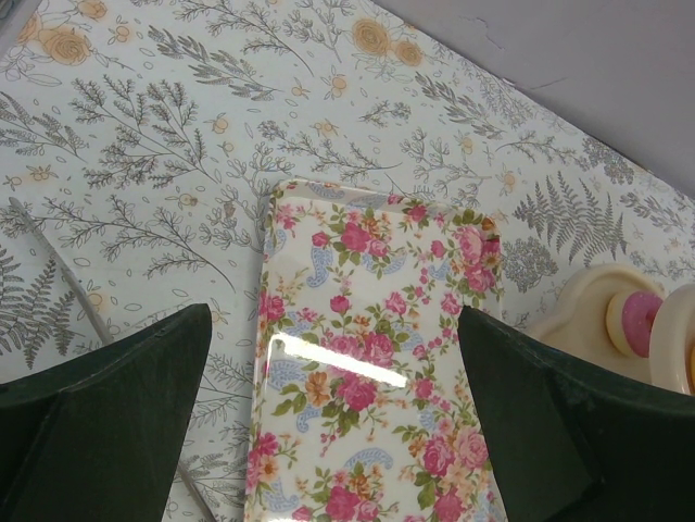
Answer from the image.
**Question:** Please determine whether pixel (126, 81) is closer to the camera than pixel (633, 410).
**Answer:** no

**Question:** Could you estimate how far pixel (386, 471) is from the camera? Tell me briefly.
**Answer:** 32.5 cm or so.

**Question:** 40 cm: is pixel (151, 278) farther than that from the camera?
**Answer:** no

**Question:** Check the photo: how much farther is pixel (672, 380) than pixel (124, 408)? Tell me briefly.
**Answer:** Estimated 17.5 cm.

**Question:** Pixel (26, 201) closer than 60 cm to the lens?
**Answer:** yes

